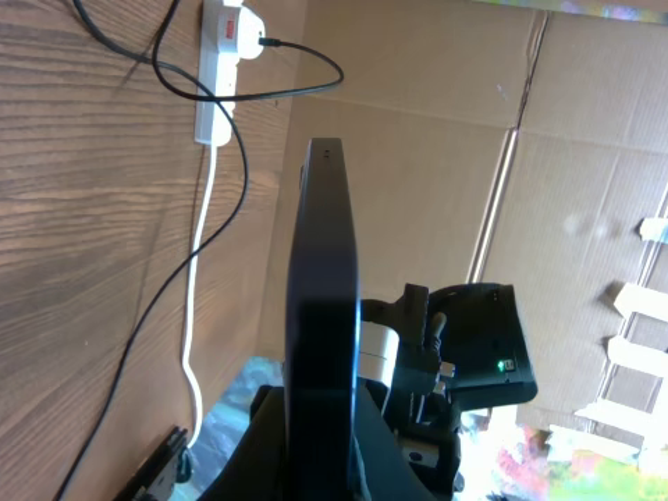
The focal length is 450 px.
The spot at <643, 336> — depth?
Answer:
36.4 inches.
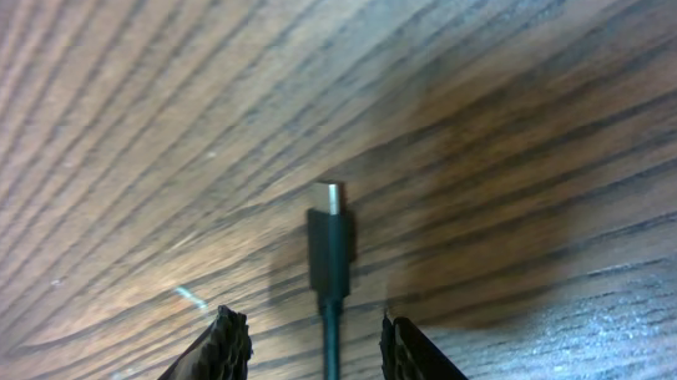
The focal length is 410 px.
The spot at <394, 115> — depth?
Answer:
3.6 inches.
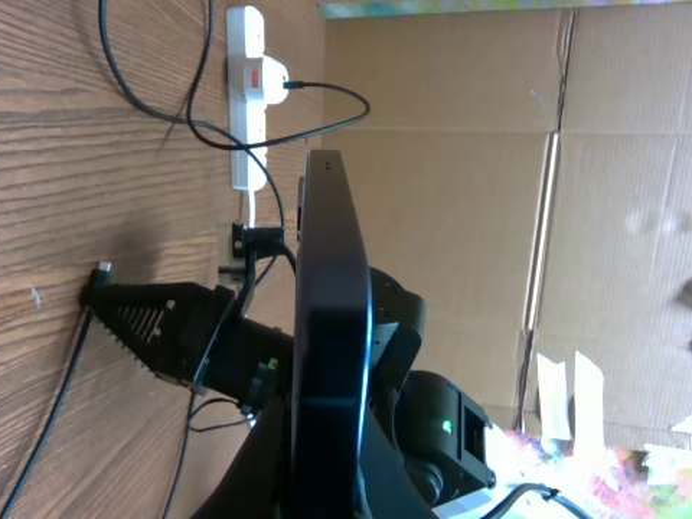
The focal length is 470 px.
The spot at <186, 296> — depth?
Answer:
12.4 inches.
